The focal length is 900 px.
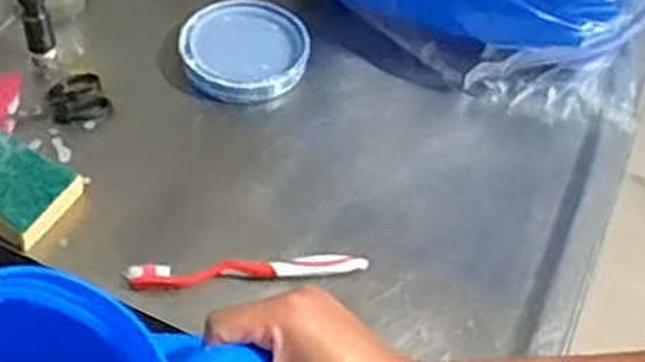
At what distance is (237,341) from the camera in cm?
47.2

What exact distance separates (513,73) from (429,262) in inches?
8.79

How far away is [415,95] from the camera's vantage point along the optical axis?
2.880 feet

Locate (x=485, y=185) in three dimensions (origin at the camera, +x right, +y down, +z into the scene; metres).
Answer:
(0.143, 0.004, 0.819)

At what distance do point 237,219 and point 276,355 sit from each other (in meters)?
0.335

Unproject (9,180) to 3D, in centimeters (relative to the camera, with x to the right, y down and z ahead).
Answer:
(-25.7, 0.0, 72.0)

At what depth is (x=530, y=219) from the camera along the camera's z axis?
78.8 cm

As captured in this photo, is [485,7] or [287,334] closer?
[287,334]

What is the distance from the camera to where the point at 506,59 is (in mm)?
846

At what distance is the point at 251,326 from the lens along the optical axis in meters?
0.470

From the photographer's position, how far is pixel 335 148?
816 mm

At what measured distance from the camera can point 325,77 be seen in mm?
868

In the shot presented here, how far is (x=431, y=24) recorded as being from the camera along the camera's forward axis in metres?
0.865

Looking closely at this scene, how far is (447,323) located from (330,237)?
0.384ft

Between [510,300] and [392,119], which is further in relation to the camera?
[392,119]

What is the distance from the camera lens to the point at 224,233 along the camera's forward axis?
79.6 centimetres

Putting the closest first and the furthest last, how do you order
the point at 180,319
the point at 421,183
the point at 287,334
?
the point at 287,334, the point at 180,319, the point at 421,183

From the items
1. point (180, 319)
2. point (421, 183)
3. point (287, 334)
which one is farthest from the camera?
point (421, 183)

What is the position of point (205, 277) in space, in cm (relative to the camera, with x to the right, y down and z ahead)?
(-9.2, 7.6, 70.7)

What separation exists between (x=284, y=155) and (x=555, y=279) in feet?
0.813

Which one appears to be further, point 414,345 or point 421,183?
point 421,183

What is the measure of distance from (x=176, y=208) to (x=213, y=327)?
1.119 ft

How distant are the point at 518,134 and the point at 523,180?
0.186 ft
